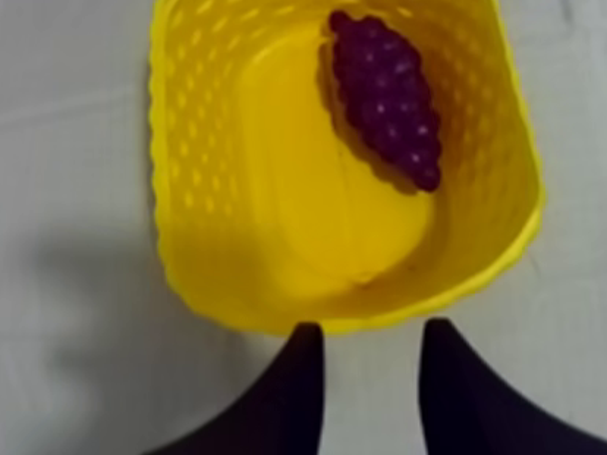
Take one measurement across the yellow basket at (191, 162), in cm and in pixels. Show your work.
Actual span ~ 19.8 cm
Edges: (149, 143), (530, 125)
Apparent span = sqrt((530 - 149)**2 + (143 - 125)**2) = 381 px
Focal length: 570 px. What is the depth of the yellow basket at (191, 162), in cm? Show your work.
Depth = focal length * actual span / apparent span = 570 * 19.8 / 381 = 29.6 cm
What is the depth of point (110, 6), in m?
0.42
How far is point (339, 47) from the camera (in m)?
0.35
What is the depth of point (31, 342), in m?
0.38
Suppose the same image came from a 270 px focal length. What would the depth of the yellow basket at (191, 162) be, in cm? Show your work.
Depth = focal length * actual span / apparent span = 270 * 19.8 / 381 = 14.0 cm
